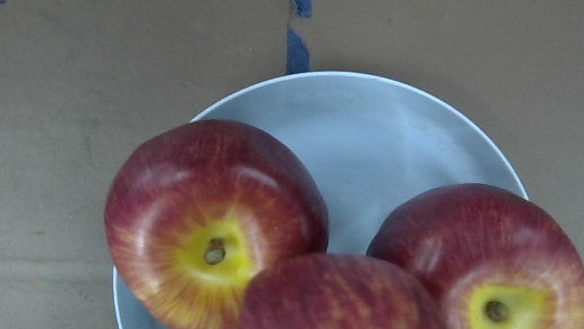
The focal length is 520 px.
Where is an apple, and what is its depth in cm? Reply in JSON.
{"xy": [212, 202], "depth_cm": 16.3}
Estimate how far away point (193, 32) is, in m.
0.226
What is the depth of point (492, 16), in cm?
22.7
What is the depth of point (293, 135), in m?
0.226
